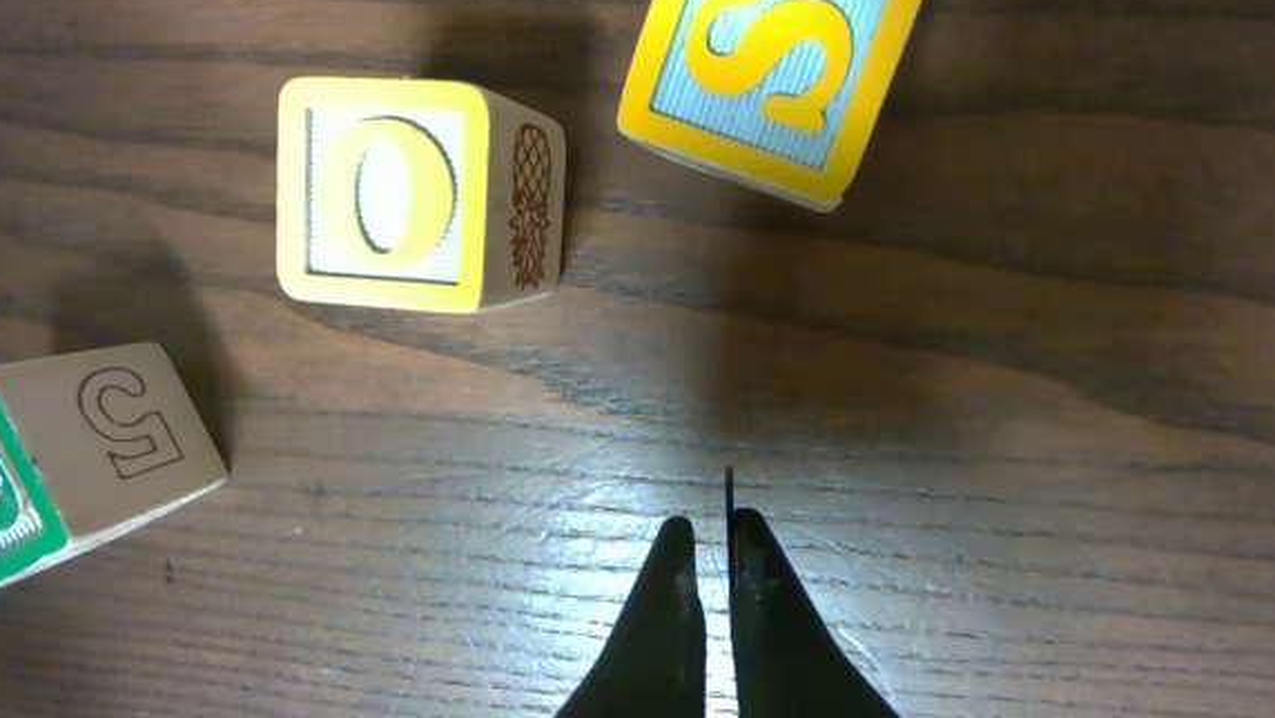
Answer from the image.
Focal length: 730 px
Q1. If you number the objects in this photo along a horizontal line so that the block @ (417, 159) gets a larger number than the cube @ (783, 7), do you start counting from the left or right?
A1. Right

Q2. If the photo were flipped upside down, which of the block @ (417, 159) or the cube @ (783, 7) would end up nearer the top edge?
A2. The block

Q3. Pushing the block @ (417, 159) leftward: does that bring it nearer the image centre?
A3. No

Q4. To drag a selection box from the center of the cube @ (783, 7) to the center of the block @ (417, 159) in top-origin pixel coordinates, would the y displacement be positive or negative?
A4. Positive

